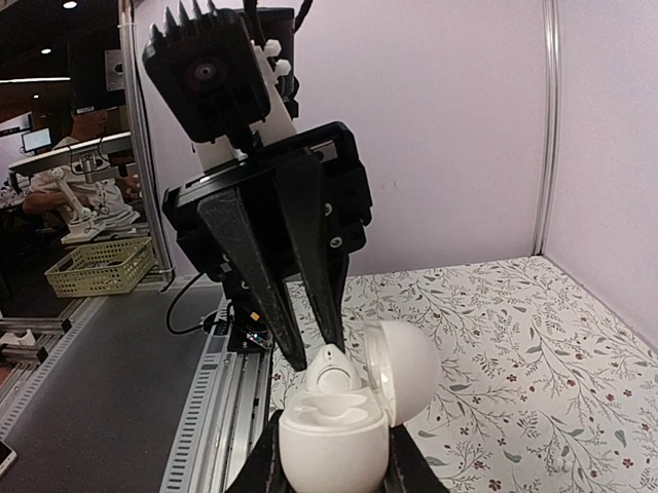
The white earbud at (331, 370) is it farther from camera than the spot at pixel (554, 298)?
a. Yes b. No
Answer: b.
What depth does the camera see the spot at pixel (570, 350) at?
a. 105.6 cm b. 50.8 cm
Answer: b.
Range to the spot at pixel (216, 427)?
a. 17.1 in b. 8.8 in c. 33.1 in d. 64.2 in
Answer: a.
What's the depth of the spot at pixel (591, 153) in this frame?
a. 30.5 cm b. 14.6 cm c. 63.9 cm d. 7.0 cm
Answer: c.
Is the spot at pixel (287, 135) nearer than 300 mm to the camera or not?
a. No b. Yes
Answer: b.
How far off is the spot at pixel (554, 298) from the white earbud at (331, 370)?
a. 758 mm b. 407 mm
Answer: a.
